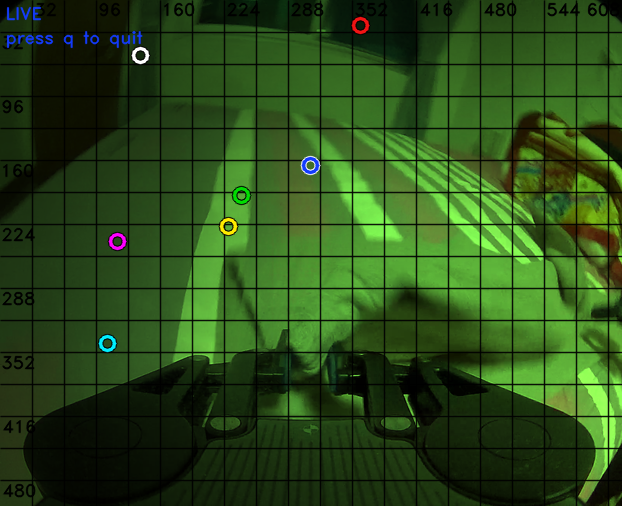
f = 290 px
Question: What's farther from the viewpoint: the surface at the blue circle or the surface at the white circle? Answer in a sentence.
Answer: Between the surface at the blue circle and the surface at the white circle, the more distant from the lens is the surface at the white circle.

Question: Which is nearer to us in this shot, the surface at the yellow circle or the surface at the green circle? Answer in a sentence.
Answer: Between the surface at the yellow circle and the surface at the green circle, the one that comes first in depth is the surface at the yellow circle.

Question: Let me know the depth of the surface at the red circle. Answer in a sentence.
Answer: The surface at the red circle appears at a camera distance of 144.4 centimeters.

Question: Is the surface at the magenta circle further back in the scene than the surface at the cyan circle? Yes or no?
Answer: yes

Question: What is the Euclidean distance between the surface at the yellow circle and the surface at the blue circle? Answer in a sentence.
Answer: Going straight from the surface at the yellow circle to the surface at the blue circle covers 29.9 centimeters.

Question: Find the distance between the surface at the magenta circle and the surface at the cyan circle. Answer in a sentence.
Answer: The segment joining the surface at the magenta circle and the surface at the cyan circle has a length of 14.5 centimeters.

